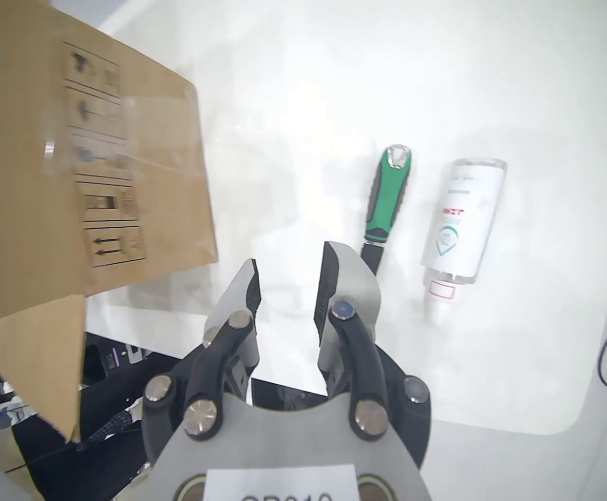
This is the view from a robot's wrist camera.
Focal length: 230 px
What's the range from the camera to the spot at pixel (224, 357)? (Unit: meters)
0.074 m.
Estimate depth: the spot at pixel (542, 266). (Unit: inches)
I'd say 7.2 in.
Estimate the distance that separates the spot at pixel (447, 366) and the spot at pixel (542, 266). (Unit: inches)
The distance is about 5.0 in.
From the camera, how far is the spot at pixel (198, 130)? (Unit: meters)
Its depth is about 0.291 m.
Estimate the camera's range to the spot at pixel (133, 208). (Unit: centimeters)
It's roughly 22.3 cm from the lens.
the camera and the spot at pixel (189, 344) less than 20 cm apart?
no
